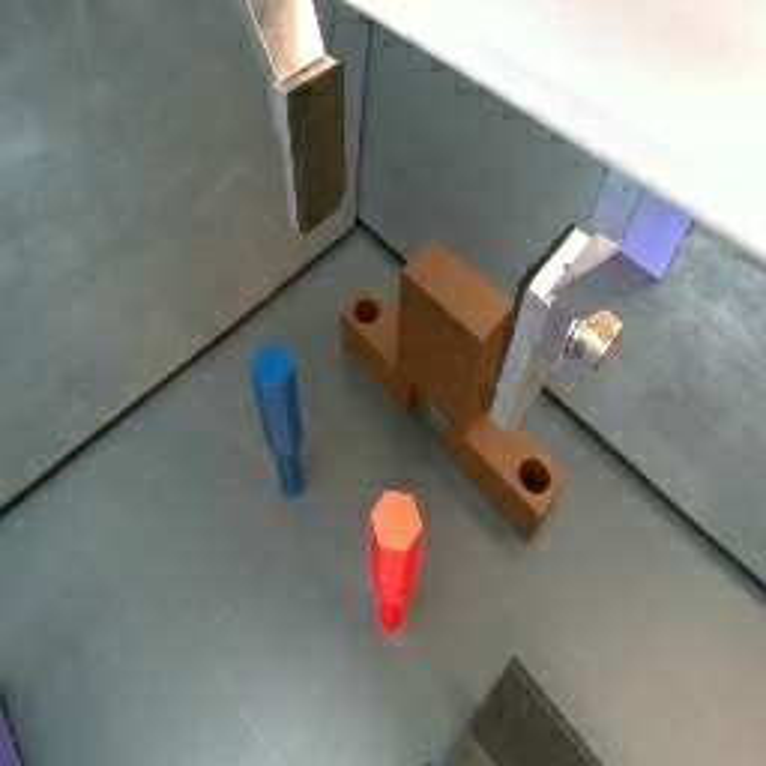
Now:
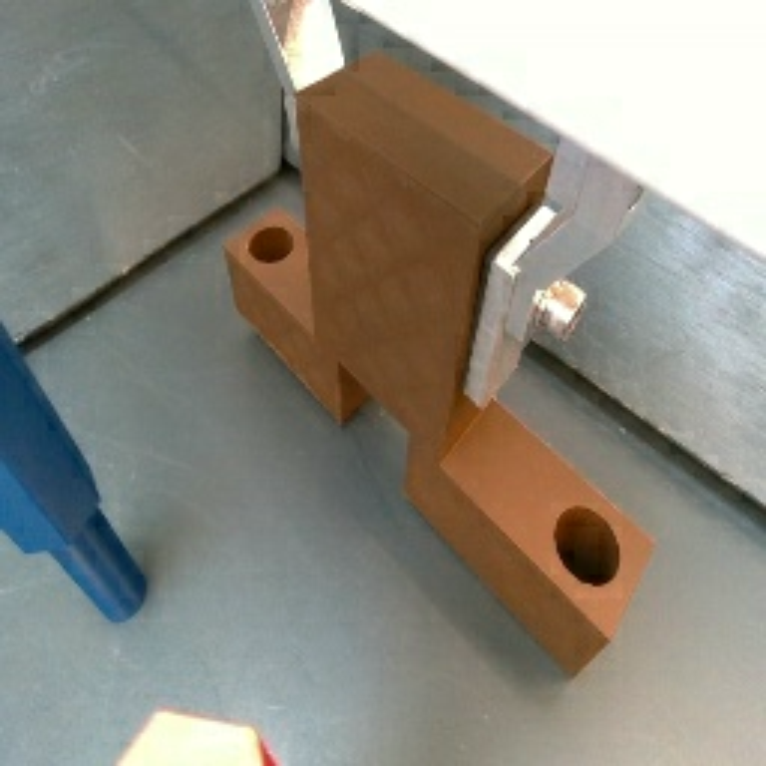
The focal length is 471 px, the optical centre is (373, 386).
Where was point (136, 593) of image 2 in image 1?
[301, 485]
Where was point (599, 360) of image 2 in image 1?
[550, 373]
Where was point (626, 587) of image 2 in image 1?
[551, 494]
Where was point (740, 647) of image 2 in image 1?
[604, 527]
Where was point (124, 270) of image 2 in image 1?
[264, 297]
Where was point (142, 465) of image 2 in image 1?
hidden
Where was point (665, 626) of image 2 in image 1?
[569, 516]
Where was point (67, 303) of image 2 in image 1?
[233, 318]
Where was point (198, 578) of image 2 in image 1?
[330, 480]
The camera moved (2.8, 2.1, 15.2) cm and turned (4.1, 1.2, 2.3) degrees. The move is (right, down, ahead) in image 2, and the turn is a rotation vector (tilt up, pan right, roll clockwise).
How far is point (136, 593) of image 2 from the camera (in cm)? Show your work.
Match in image 1: (301, 485)
Lens distortion: small, but non-square pixels can throw off triangulation
Estimated depth ≈ 15.7 cm
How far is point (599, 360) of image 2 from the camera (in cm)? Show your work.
Match in image 1: (550, 373)
Lens distortion: small
Without the rotation = (550, 373) rotated by (-4.1, -1.2, -2.3) degrees = (539, 400)
Disparity in x = 539 - 599 = -60 px
Pixels from centre = 539 - 373 = 166 px
Depth = (focal length × move right - pixels from centre × move ahead) / disparity = (471 × 2.8 - 166 × 15.2) / (-60) = (1318.8 - 2523.2) / (-60) = -1204.4 / (-60) = 20.1 cm
